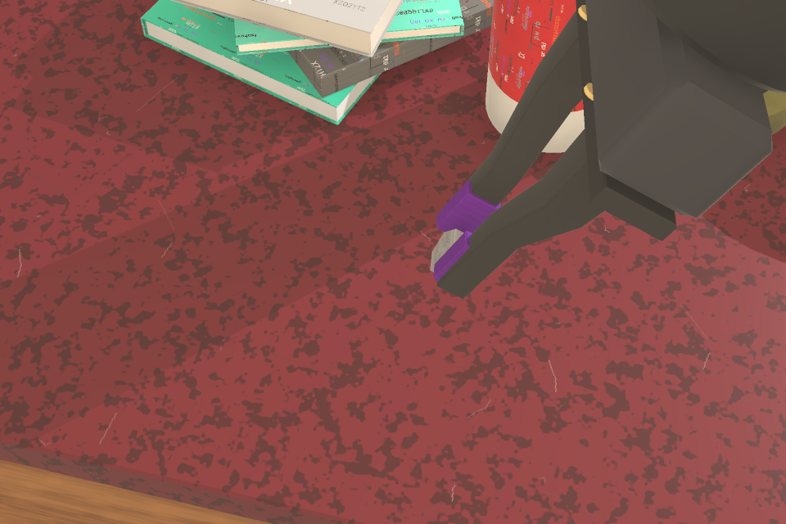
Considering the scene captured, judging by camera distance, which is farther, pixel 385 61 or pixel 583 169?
pixel 385 61

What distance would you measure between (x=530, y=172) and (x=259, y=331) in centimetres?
21.2

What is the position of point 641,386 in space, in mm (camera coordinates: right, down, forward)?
(147, 74, 751)

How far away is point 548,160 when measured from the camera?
0.852 meters

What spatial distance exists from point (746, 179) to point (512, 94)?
166 mm

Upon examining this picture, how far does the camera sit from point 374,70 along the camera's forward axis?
86.6 centimetres

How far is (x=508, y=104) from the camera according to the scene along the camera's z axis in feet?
2.746

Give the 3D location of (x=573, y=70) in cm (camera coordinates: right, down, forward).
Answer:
(5.0, -5.3, 35.0)

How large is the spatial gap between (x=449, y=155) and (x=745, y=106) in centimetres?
57.9

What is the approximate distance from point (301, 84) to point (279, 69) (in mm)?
22

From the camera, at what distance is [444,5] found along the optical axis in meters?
0.867

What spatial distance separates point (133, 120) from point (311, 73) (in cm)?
12.8

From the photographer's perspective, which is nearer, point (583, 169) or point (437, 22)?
point (583, 169)

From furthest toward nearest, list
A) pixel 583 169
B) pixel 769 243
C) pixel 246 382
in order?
pixel 769 243 > pixel 246 382 > pixel 583 169

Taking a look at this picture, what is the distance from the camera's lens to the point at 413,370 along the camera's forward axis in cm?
75.8

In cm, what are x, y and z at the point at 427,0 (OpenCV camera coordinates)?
(2.4, -17.9, 87.0)

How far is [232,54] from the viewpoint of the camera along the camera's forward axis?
88.3 cm

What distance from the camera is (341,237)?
81.5 cm

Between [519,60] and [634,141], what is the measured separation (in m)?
0.531

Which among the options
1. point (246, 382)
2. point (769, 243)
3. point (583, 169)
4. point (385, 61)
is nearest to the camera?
point (583, 169)

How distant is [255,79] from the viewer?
0.887 m

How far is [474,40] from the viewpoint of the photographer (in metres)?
0.917

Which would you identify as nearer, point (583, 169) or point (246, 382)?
point (583, 169)
